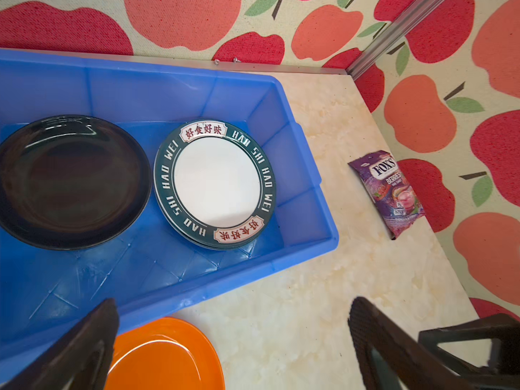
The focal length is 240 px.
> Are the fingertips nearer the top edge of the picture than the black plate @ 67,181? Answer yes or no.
No.
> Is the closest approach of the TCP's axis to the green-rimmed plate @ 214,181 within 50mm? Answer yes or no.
No
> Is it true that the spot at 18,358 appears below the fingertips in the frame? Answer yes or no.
Yes.
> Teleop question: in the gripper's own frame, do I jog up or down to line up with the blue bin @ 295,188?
Move down.
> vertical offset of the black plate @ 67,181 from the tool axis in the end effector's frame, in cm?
Move the gripper 3.8cm down.
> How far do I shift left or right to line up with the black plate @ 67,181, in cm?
About 18.2cm to the left, I think.
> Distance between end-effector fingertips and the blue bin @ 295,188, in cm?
Roughly 26.4cm.
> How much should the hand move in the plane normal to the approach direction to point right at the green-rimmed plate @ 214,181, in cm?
It's 2.6cm to the left and 8.0cm down.
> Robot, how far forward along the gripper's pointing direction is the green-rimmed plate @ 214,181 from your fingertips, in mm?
Roughly 246mm ahead of the tips.
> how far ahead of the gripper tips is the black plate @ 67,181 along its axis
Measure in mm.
Looks like 171mm.
